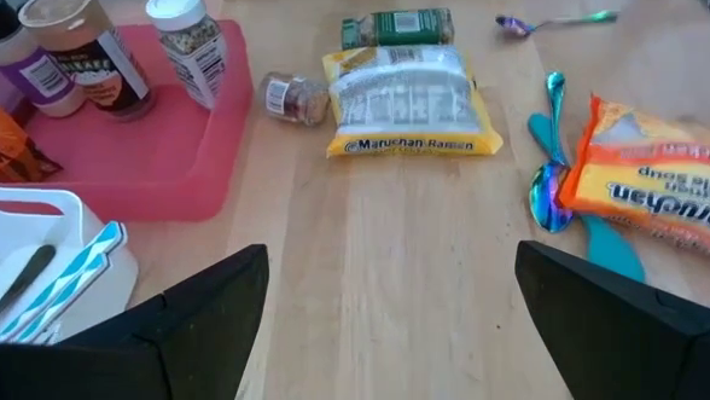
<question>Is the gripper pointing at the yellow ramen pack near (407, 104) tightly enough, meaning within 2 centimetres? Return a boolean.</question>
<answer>false</answer>
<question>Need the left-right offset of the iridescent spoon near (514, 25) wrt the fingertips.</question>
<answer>15.7 centimetres right</answer>
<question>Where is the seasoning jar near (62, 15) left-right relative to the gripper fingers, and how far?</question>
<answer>24.6 centimetres left</answer>
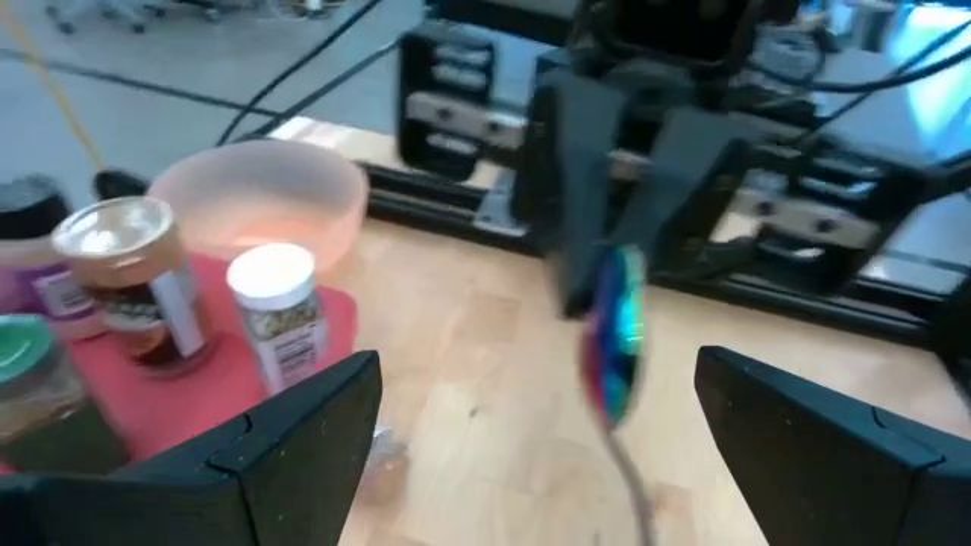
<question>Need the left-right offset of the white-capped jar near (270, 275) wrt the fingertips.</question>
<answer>13.2 centimetres left</answer>
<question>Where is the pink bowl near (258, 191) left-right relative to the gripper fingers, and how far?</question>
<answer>23.3 centimetres left</answer>
